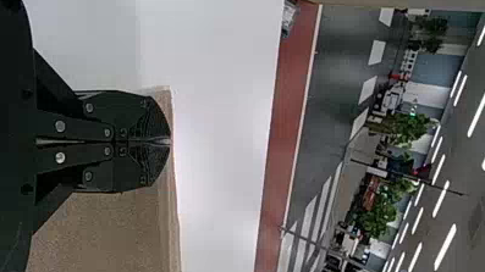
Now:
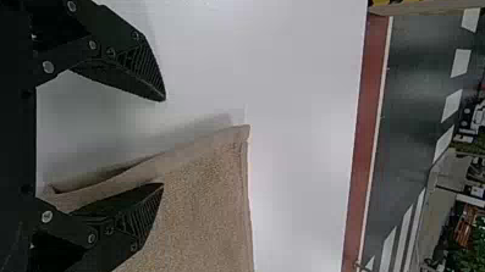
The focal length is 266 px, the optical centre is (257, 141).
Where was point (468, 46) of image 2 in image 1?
[383, 39]
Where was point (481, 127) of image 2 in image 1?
[389, 110]
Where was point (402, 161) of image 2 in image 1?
[324, 137]
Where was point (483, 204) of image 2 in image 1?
[385, 175]
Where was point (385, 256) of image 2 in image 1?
[306, 220]
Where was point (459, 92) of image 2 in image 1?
[374, 78]
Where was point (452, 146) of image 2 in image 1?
[366, 126]
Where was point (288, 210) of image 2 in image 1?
[218, 164]
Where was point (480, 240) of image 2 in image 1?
[381, 204]
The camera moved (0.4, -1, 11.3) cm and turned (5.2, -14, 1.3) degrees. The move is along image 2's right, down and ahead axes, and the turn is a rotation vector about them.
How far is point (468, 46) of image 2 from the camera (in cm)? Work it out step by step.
In image 1: (383, 39)
Lens distortion: small
Without the rotation = (383, 39) rotated by (-5.2, 14, -1.3) degrees = (466, 48)
Parallax in x = 466 - 468 = -2 px, too small to triangulate
Depth ≈ 595.4 cm
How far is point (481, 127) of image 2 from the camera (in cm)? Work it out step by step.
In image 1: (389, 110)
Lens distortion: small
Without the rotation = (389, 110) rotated by (-5.2, 14, -1.3) degrees = (481, 127)
Parallax in x = 481 - 481 = 0 px, too small to triangulate
Depth ≈ 745.2 cm
